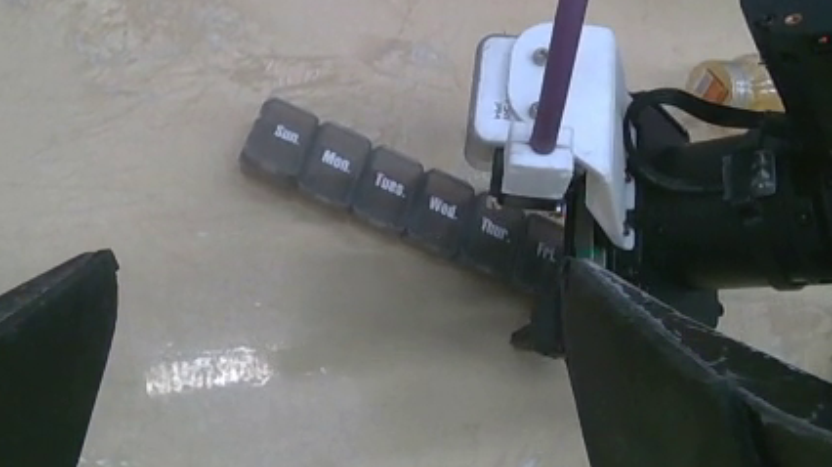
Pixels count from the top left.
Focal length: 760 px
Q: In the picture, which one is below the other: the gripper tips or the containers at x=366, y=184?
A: the gripper tips
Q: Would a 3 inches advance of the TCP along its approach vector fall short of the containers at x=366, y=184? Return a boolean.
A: true
